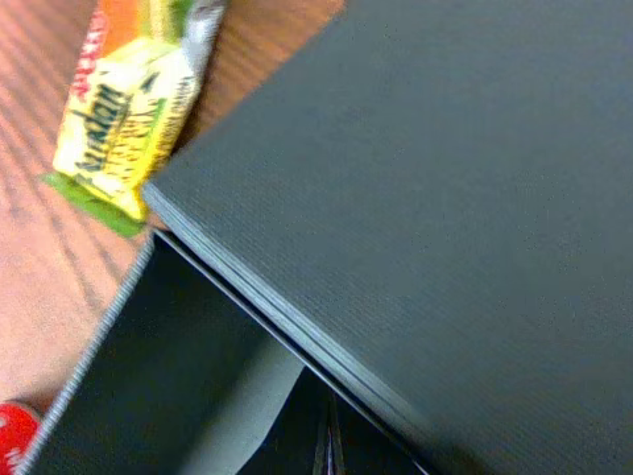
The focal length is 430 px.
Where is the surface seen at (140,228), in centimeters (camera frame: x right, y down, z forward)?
(-7.4, -0.4, 18.0)

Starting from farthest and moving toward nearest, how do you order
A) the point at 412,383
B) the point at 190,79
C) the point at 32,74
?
the point at 32,74 > the point at 190,79 > the point at 412,383

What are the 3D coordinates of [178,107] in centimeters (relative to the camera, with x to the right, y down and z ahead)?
(-5.3, -5.0, 16.5)

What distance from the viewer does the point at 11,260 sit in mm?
216

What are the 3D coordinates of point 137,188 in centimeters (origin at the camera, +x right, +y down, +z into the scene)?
(-6.8, -1.9, 16.4)

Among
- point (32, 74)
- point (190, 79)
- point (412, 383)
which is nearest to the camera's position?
point (412, 383)

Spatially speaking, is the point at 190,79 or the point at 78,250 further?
the point at 78,250

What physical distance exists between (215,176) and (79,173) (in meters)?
0.12

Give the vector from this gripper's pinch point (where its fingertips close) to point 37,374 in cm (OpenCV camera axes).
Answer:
(-13.4, 3.1, 10.9)

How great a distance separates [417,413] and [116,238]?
6.43 inches

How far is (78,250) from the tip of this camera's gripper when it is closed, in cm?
15.4

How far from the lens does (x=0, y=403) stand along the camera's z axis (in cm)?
21.3

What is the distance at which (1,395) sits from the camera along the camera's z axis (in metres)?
0.21

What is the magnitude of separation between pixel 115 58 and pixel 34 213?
0.10m

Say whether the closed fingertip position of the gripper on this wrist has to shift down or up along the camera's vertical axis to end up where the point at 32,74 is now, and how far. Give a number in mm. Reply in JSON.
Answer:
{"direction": "up", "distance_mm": 117}

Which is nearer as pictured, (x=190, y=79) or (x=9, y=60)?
(x=190, y=79)

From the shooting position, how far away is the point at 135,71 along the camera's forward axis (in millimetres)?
159

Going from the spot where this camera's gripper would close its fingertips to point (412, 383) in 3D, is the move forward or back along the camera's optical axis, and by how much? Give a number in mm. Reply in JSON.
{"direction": "back", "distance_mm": 29}

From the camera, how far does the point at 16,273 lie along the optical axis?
21.4 centimetres

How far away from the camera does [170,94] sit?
0.16 metres

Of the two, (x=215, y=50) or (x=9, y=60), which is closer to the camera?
(x=215, y=50)

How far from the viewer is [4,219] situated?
0.723ft

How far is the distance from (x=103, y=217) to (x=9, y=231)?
0.08 m

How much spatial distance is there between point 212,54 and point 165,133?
3.9 centimetres

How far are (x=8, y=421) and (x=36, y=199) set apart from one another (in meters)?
0.10

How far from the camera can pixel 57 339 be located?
0.20m

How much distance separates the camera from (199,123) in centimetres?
17.4
